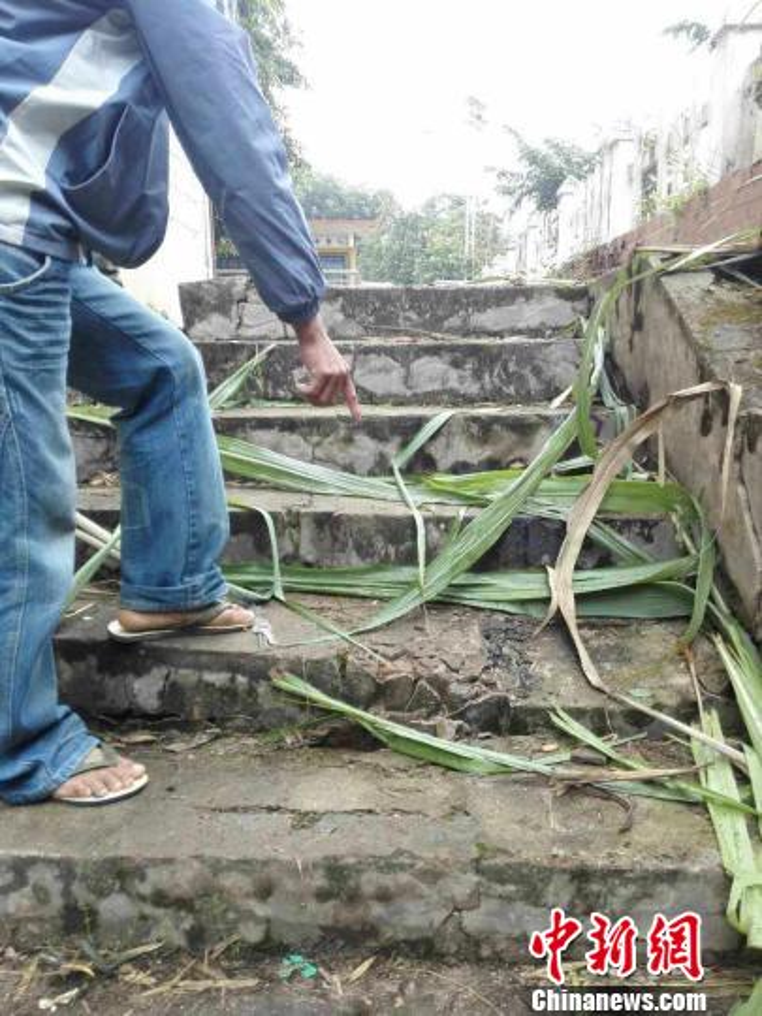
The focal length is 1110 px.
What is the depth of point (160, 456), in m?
1.942
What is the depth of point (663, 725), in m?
1.854
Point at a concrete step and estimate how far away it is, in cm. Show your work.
Position in the image: (396, 682)
Opposite edges: (63, 665), (717, 670)
Size in pixels = √((717 − 63)² + (670 − 665)²) = 654 px
True size ≈ 116.1 cm
Distance from the camera = focal length × true size / size in pixels = 1110 × 116.1 / 654 = 197.1 cm
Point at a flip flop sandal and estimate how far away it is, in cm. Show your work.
Position in the image: (183, 627)
Opposite edges: (110, 635), (253, 625)
Size in pixels = √((253 − 110)² + (635 − 625)²) = 143 px
True size ≈ 26.1 cm
Distance from the camera = focal length × true size / size in pixels = 1110 × 26.1 / 143 = 202.6 cm
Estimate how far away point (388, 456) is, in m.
2.723
